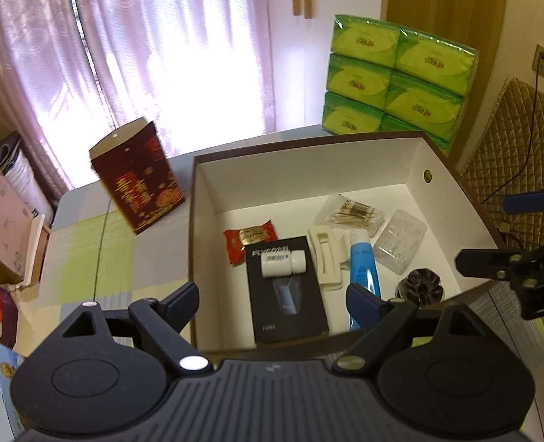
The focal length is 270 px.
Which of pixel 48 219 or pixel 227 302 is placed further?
pixel 48 219

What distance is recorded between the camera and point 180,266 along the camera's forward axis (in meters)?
0.356

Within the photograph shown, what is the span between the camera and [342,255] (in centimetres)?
32.6

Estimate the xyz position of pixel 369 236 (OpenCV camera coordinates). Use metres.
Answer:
(0.128, 0.021, 0.341)

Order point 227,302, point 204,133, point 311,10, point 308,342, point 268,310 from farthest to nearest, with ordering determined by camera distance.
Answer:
point 204,133 > point 311,10 > point 227,302 > point 268,310 > point 308,342

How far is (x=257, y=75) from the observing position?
1.122 meters

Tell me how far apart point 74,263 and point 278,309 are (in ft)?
1.146

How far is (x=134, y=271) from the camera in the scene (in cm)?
35.1

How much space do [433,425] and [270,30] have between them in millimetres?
1288

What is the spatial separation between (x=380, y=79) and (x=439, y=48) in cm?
12.4

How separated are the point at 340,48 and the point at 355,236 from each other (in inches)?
13.24

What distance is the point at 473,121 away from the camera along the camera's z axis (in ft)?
2.252

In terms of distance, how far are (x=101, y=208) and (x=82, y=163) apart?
976 mm

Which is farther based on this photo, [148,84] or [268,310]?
[148,84]

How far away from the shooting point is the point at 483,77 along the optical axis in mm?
552

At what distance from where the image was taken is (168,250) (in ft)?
1.221

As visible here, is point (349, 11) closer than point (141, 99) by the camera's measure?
Yes

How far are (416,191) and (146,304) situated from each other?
1.379 feet

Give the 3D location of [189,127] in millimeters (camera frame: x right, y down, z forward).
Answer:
(-411, -464, 1242)

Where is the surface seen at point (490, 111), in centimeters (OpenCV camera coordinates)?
(66.5, -33.6, 56.5)

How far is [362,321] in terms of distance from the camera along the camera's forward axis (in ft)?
0.373

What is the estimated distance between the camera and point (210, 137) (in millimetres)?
1324

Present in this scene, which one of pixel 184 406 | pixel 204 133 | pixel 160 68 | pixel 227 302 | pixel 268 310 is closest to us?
pixel 184 406
